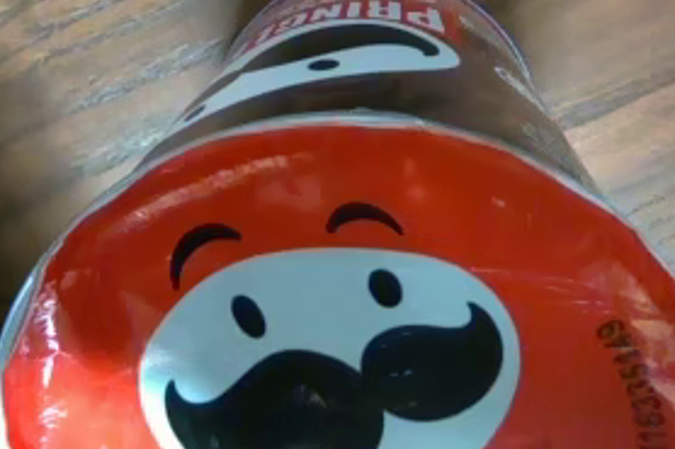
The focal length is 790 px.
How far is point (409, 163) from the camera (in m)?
0.065
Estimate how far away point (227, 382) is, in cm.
6.5
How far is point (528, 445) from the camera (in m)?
0.063
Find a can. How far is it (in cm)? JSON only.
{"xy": [353, 355], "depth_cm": 6.4}
